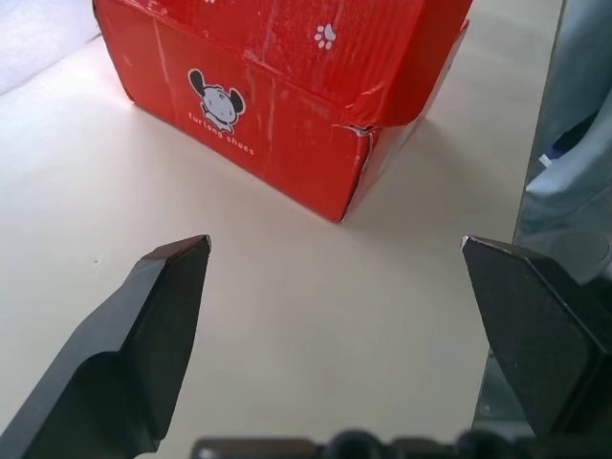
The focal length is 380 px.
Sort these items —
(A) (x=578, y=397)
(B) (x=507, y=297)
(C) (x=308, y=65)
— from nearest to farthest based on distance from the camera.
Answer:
(A) (x=578, y=397) < (B) (x=507, y=297) < (C) (x=308, y=65)

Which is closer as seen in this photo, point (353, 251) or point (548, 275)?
point (548, 275)

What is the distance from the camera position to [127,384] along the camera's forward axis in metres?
0.062

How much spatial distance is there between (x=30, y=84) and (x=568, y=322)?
0.331m

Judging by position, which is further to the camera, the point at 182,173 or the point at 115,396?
the point at 182,173

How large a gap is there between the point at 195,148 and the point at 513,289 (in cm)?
21.2

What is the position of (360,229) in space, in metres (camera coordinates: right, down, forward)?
(0.032, -0.002, 0.224)

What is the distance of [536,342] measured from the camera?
0.237 feet

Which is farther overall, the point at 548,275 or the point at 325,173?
the point at 325,173

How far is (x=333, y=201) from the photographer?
0.693 feet

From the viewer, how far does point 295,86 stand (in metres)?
0.161

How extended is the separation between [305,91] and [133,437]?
0.456ft

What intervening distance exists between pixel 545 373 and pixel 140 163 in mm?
229

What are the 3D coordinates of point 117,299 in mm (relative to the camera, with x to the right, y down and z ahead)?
(-34, 12, 67)

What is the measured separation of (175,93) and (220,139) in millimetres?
37

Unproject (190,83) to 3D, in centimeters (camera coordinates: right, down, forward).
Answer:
(-6.4, -8.2, 20.7)

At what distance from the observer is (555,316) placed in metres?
0.067

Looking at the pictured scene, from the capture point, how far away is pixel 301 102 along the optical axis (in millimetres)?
166

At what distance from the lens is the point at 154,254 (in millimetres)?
82

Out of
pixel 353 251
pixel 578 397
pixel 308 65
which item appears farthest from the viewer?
pixel 353 251

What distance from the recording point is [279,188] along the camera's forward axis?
0.232 meters

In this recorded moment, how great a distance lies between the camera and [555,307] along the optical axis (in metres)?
0.067
